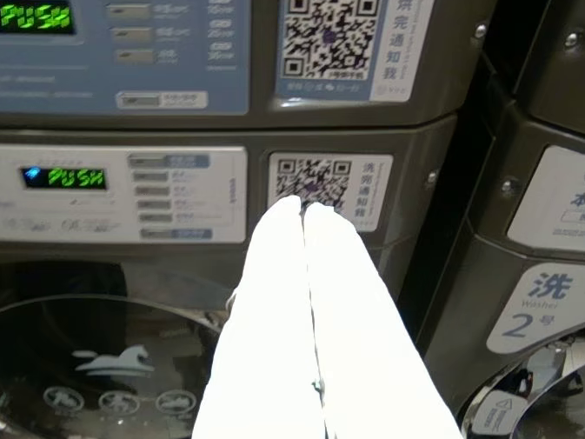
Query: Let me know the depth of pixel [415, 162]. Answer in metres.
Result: 0.487 m, roughly.
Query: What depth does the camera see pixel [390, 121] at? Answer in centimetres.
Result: 44.8 cm from the camera.
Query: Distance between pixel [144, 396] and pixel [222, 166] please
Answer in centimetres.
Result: 40.5 cm or so.
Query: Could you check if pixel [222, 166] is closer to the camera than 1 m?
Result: Yep
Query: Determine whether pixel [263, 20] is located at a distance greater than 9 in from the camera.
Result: Yep
